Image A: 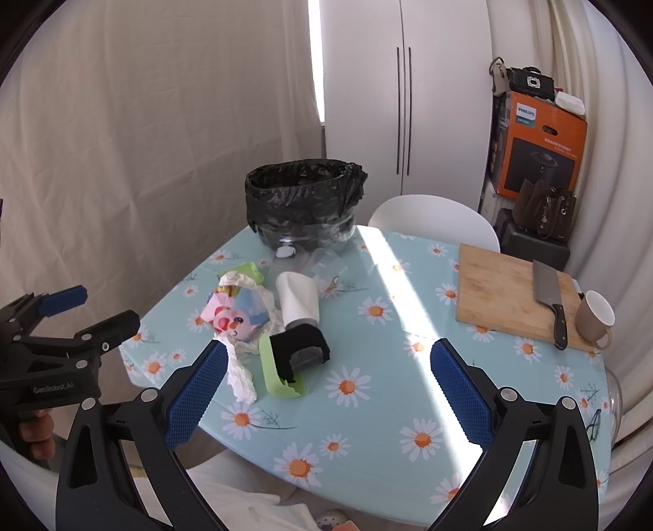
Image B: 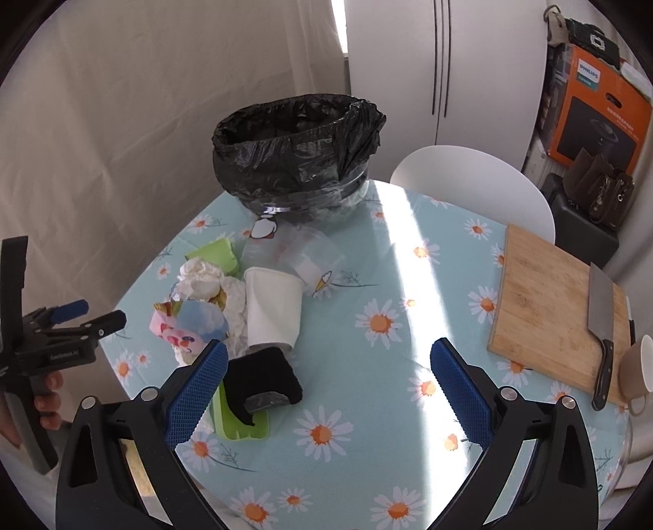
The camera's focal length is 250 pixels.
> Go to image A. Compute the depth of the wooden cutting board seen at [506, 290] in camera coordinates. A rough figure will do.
roughly 17 inches
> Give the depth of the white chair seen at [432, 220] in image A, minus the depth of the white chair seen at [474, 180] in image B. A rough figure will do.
9 inches
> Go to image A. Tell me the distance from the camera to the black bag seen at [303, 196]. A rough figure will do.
roughly 17 inches
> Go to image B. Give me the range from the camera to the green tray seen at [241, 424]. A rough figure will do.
roughly 8 inches
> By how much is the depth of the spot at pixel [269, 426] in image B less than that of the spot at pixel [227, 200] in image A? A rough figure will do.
25 inches
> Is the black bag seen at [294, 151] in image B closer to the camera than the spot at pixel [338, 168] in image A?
yes
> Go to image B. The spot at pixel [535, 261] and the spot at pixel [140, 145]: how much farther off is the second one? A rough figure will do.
roughly 6 inches
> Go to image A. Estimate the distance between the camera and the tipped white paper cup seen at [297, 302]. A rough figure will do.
roughly 15 inches
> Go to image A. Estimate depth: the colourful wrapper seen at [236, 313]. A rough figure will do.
roughly 14 inches
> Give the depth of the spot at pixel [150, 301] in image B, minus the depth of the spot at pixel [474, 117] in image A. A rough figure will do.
-24 inches
